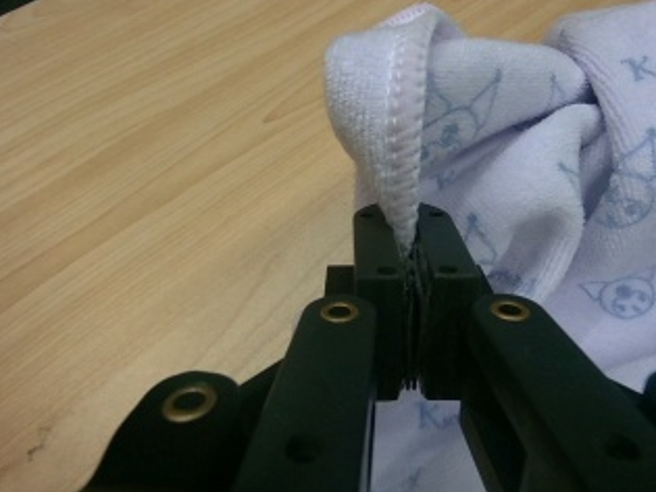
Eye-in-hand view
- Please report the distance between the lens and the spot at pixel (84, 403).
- The camera is 0.161 m from the spot at pixel (84, 403).
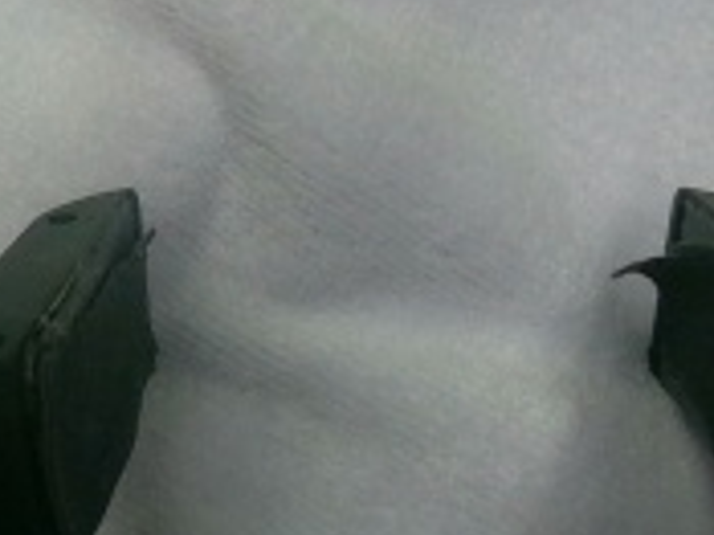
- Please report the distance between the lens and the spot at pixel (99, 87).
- The camera is 0.136 m from the spot at pixel (99, 87).
